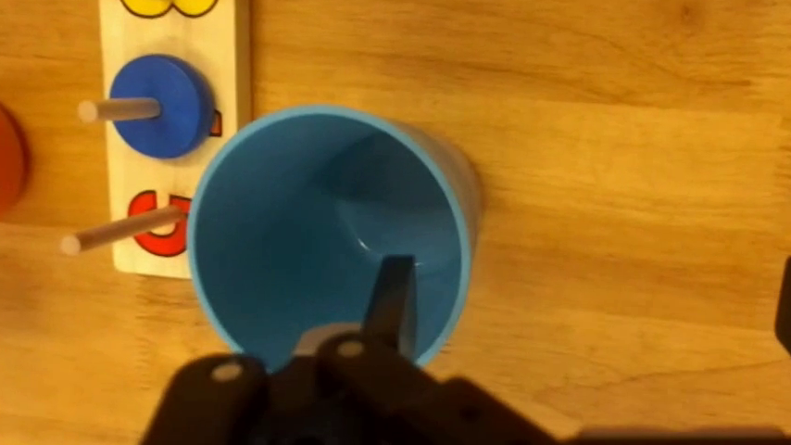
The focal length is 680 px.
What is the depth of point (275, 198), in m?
0.213
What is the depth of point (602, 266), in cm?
25.1
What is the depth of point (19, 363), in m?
0.302
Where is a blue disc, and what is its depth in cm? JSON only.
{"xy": [159, 78], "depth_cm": 24.2}
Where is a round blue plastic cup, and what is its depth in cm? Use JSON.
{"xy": [336, 191], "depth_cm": 25.4}
